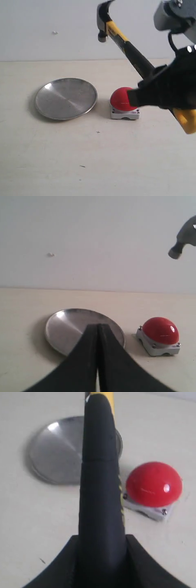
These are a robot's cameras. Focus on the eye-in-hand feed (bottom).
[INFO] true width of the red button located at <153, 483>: 88mm
